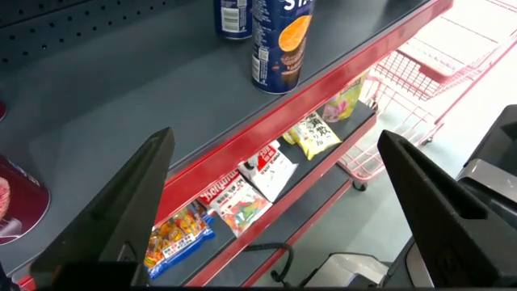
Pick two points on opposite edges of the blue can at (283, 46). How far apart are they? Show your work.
Actual size ≈ 6.3 cm
Edges: (253, 46), (304, 46)
Apparent size = 304 − 253 = 51 px
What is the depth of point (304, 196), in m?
1.167
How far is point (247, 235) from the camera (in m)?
0.676
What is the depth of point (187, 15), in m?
0.464
